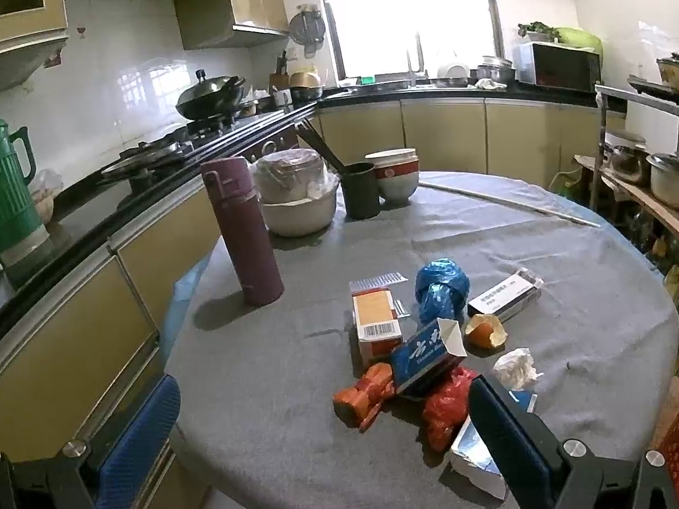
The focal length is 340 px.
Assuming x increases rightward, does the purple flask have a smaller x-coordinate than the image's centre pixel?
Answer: Yes.
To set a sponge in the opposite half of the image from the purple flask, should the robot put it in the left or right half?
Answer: Right.
